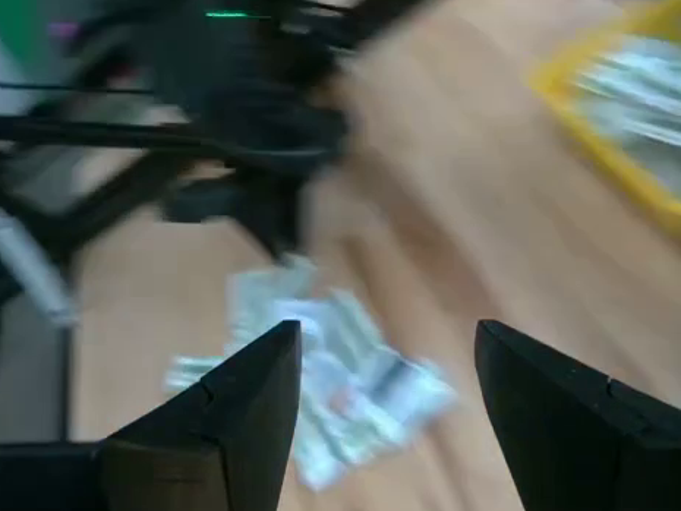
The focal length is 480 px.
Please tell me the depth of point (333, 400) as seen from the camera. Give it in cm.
approximately 34.1 centimetres

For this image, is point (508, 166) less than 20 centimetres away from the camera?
nope

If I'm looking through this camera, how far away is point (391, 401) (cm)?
approximately 31.9 centimetres

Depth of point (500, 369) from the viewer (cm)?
approximately 9.0 centimetres

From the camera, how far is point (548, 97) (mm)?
approximately 321 millimetres

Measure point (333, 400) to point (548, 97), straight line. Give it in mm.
approximately 261 millimetres

